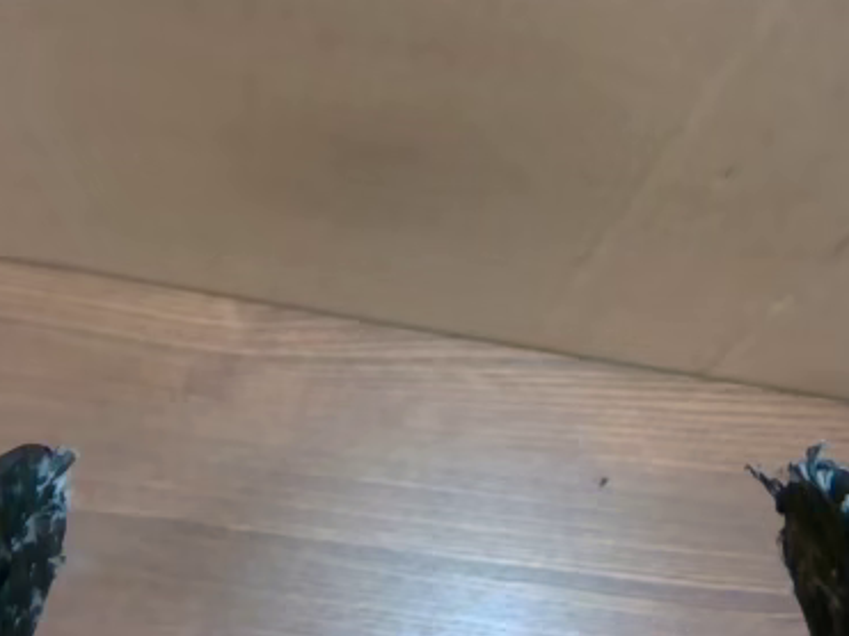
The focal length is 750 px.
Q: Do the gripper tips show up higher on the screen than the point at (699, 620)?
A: yes
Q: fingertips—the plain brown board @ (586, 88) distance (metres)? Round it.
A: 0.31 m
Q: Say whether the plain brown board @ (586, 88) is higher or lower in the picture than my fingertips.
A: higher
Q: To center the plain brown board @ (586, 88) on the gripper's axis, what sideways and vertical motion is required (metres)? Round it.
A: 0.08 m to the right, 0.03 m down
